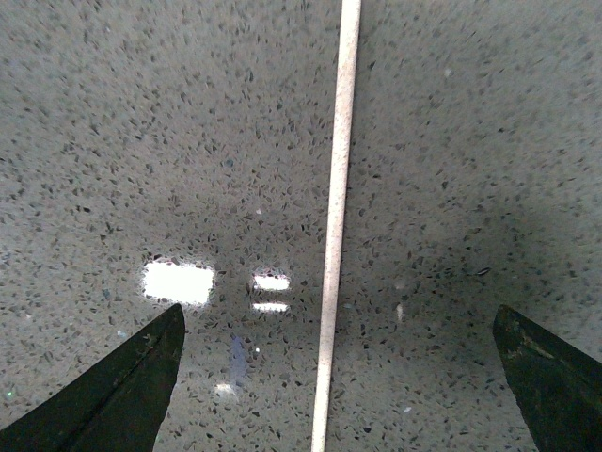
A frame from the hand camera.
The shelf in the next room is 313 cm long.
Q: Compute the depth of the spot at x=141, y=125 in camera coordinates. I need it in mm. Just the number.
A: 141
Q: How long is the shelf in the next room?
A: 313 cm
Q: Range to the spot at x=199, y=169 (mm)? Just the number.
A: 141
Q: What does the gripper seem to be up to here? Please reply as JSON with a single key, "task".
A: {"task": "possibly picking up or positioning over a thin pale stick"}
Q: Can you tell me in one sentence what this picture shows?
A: A long, thin, pale stick lies on a dark, shiny speckled surface, with two dark gripper fingers reaching in from the lower corners.
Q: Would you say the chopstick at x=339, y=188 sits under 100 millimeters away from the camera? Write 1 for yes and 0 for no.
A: 0
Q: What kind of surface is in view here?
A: A dark, glossy speckled surface
